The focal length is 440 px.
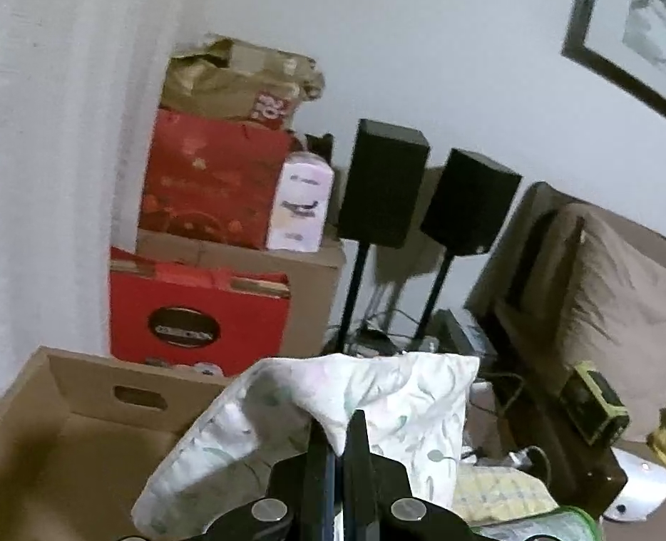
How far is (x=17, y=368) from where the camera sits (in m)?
0.337

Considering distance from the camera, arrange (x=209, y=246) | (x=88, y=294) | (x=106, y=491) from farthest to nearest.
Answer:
(x=209, y=246), (x=88, y=294), (x=106, y=491)

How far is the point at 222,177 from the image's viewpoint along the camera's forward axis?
683 mm

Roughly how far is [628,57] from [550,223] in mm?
588

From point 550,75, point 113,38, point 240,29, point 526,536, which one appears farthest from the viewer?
point 550,75

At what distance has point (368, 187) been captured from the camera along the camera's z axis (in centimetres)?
81.8

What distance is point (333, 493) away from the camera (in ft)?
0.288

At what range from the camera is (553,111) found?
3.413 ft

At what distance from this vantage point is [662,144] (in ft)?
3.542

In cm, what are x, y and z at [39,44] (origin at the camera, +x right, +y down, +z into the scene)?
(-23.4, -18.9, 26.3)

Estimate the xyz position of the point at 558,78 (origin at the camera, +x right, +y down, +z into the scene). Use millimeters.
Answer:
(603, -534, 1000)

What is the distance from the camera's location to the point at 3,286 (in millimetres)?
299

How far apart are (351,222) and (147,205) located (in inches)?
15.18

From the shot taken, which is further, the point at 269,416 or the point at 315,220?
the point at 315,220

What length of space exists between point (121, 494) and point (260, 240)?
0.488 m

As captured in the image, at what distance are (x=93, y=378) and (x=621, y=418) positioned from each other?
0.764 m

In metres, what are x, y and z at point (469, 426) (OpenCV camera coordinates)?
(0.289, 0.325, 0.855)

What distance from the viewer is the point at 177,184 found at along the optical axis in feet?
2.212

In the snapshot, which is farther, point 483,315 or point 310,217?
point 483,315

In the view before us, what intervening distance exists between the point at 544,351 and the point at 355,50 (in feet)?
2.721

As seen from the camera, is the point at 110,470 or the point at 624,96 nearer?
the point at 110,470

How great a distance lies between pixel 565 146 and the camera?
1.083 m

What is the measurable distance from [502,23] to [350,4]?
386mm
